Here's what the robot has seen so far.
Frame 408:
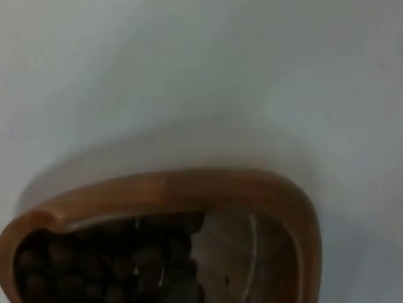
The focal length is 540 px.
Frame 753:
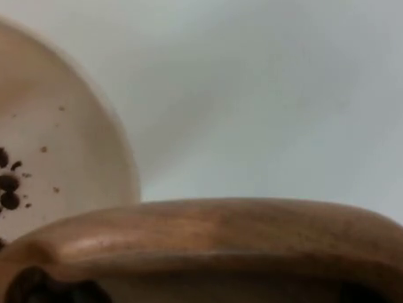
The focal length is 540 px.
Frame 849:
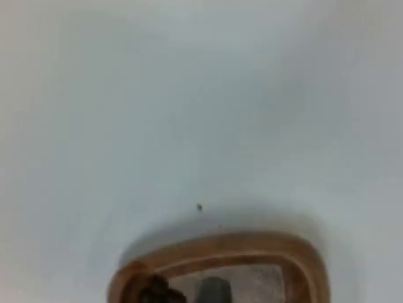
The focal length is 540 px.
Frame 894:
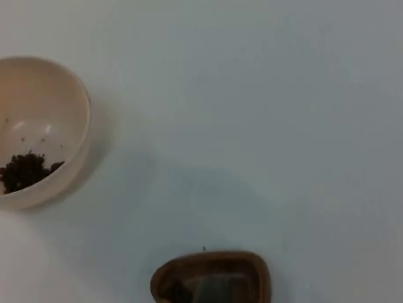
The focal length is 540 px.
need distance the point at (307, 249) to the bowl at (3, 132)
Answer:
roughly 310 mm
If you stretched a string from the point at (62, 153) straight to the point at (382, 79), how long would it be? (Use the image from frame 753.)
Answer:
Roughly 215 mm.
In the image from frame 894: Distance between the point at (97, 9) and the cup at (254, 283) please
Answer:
It's about 366 mm.
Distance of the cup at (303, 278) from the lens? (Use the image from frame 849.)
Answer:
Approximately 226 mm.
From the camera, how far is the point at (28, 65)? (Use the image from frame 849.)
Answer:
Its depth is about 259 mm.
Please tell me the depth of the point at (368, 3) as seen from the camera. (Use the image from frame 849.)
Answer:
Close to 245 mm.
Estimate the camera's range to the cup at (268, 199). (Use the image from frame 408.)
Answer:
Roughly 157 mm from the viewpoint.
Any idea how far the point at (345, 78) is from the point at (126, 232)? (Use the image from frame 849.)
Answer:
Approximately 123 mm.
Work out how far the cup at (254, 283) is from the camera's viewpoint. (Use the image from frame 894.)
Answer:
Estimated at 429 mm.
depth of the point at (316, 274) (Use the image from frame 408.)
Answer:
The camera is 164 mm from the point at (316, 274).
